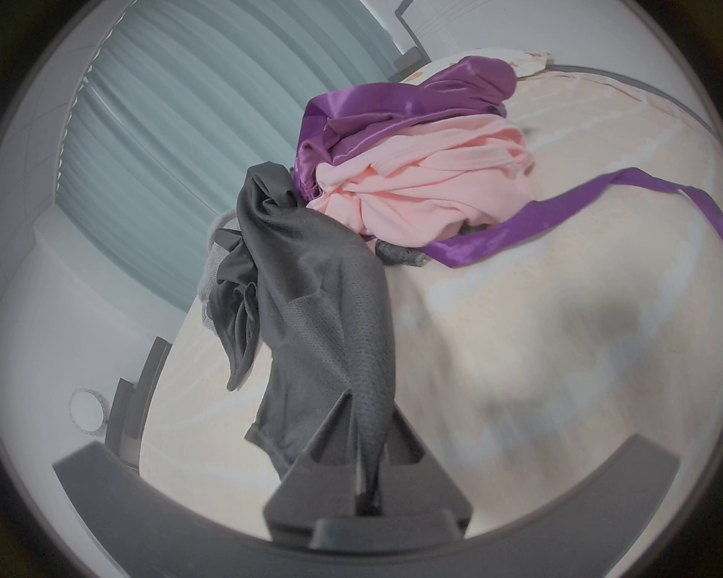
quick check: the spot at <183, 335> or the spot at <504, 268> closer to cam? Use a full sentence.

Of the spot at <504, 268> and the spot at <183, 335>, the one nearer the lens is the spot at <504, 268>.

depth of the spot at <453, 295>
Round it. Use a full sentence.

Seen from the camera, the spot at <453, 295> lies at a depth of 10 cm.

Estimate the true distance between the spot at <441, 261> and the spot at <375, 214>. Round it. Use a full sentence.

Measured in 3D, the distance from the spot at <441, 261> to the spot at <375, 214> is 6 cm.

From the camera's point of view, is the spot at <375, 214> or the spot at <441, 261> farther away? Use a full sentence.

Of the spot at <441, 261> and the spot at <375, 214>, the one sitting further away is the spot at <375, 214>.

Estimate how far from the lens the spot at <417, 283> is. Round it. Use a full sentence.

Relative to the camera, the spot at <417, 283> sits at a depth of 12 cm.

What's the distance from my viewpoint to the spot at <401, 140>? Round it. Use a full sentence.

The z-distance from the camera to the spot at <401, 140> is 12 cm.

What's the 3D distance the spot at <453, 295> to the spot at <504, 268>? Round it. Use a full sentence.

As the crow flies, the spot at <453, 295> to the spot at <504, 268> is 3 cm.

